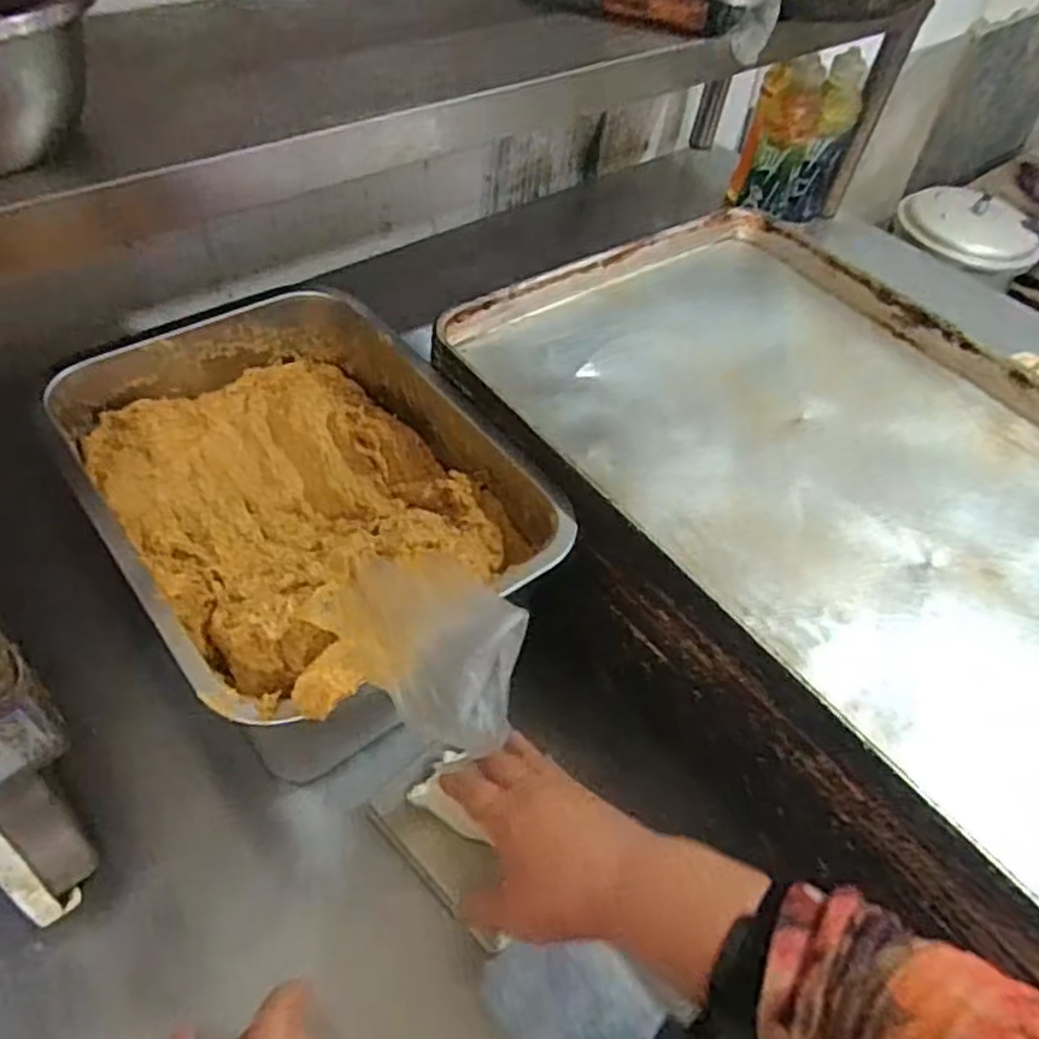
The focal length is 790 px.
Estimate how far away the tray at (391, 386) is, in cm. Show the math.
Edges: (87, 358), (302, 720)
True size ≈ 30.3 cm
Apparent size = sqrt((302 - 87)^2 + (720 - 358)^2) = 421 px
Distance from the camera = focal length * true size / apparent size = 790 * 30.3 / 421 = 56.9 cm
